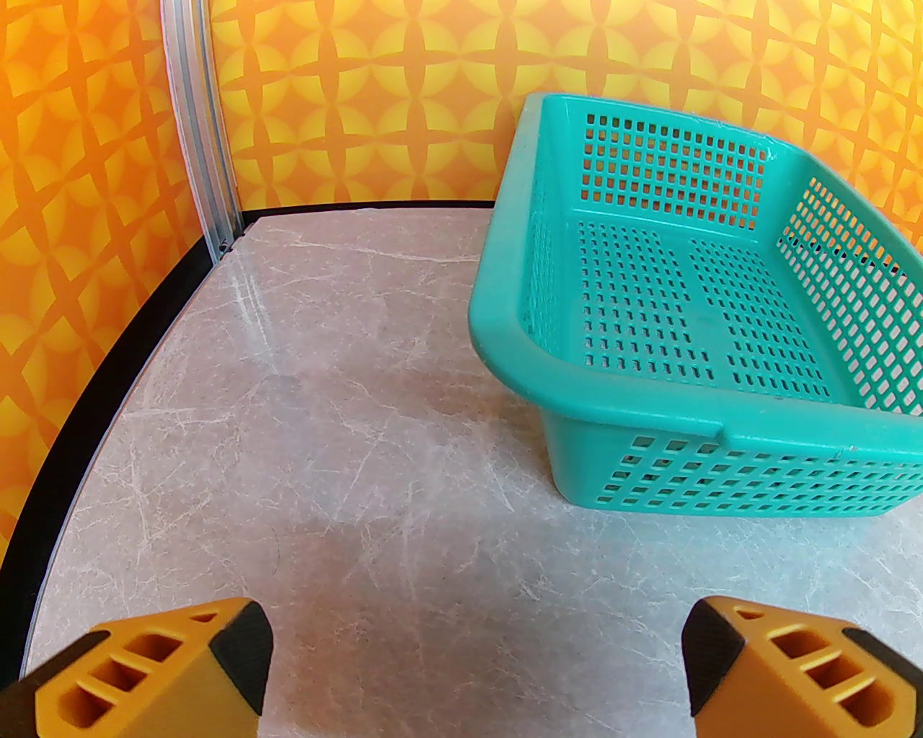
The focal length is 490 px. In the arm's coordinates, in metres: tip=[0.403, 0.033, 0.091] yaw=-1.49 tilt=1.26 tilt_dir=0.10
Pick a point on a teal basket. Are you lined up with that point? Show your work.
Teal basket: pixel (703, 311)
Going straight down, the gripper lands at: (450, 676)
Gap right in the picture: about 0.172 m
Gap up in the picture: about 0.207 m
Picture right, in the arm's axes = (cos(yaw), sin(yaw)) = (cos(-1.49), sin(-1.49)) = (0.081, -0.997)
Picture up, in the arm's axes = (-sin(yaw), cos(yaw)) = (0.997, 0.081)
Move = gap right * picture right + gap up * picture up = 0.172 * (0.081, -0.997) + 0.207 * (0.997, 0.081) = (0.220, -0.155) m
Goal = tip + move = (0.403, 0.033) + (0.220, -0.155) = (0.623, -0.122) m
Distance to move = sqrt(0.220^2 + (-0.155)^2) = 0.269 m
Lined up (within 0.02 m)? 0.269 >= 0.02, so no
